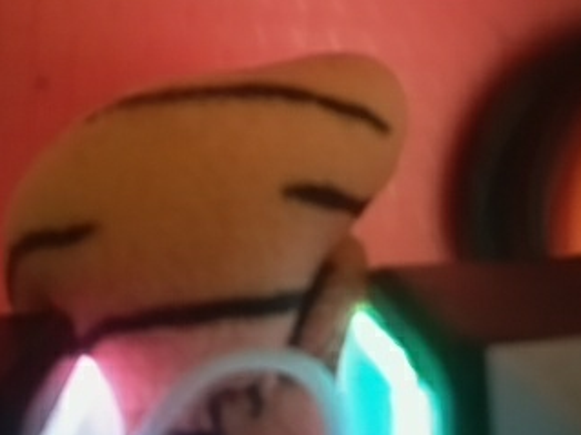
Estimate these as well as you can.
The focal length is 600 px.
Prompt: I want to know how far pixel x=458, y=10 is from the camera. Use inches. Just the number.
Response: 5

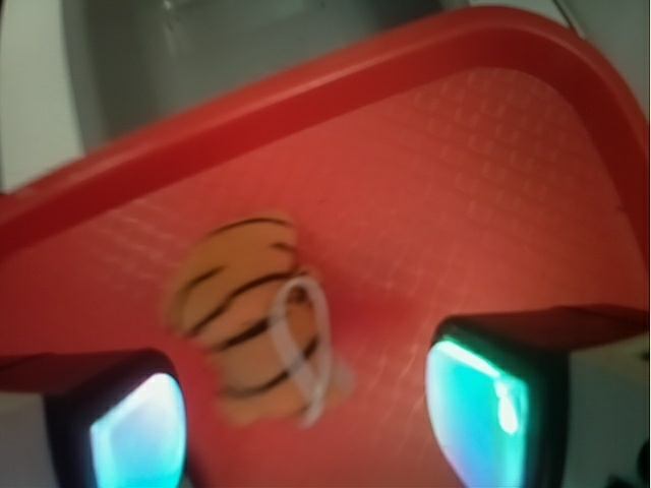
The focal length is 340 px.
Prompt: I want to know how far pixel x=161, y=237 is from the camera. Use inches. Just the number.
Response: 5

